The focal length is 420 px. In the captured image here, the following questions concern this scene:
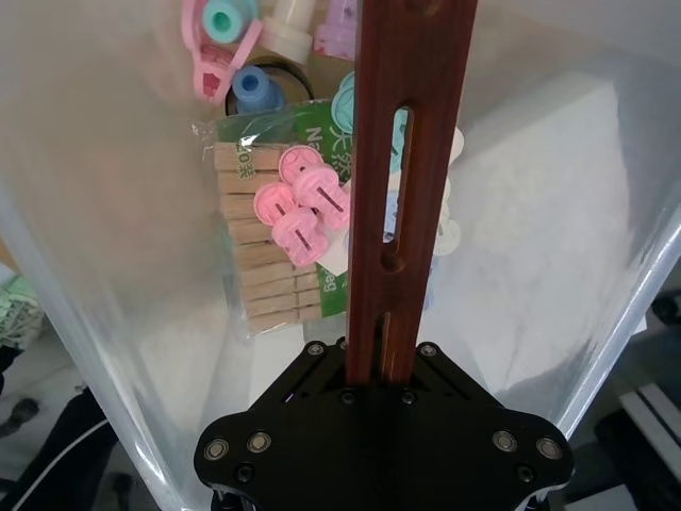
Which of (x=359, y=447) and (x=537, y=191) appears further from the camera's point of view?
(x=537, y=191)

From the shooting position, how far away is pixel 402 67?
3.09 inches

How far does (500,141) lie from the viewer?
31.1 cm

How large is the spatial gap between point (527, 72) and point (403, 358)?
0.273 m

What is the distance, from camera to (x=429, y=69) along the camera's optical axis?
7.9 centimetres

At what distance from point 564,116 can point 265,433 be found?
0.305m

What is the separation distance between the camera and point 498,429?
111mm

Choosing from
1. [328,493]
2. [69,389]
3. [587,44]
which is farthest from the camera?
[69,389]

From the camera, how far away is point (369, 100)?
0.267 feet

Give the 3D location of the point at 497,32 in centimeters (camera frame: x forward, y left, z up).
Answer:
(28.8, -11.1, 15.5)

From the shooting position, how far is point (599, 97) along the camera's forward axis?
0.299 metres

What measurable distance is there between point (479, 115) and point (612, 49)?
0.103 meters

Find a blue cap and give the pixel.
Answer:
(253,86)

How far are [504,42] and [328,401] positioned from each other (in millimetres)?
285

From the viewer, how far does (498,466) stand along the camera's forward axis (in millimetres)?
102

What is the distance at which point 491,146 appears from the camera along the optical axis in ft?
1.026

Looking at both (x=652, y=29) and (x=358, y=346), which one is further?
(x=652, y=29)

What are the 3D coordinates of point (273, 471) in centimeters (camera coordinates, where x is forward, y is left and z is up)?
(10.1, 1.6, -5.3)
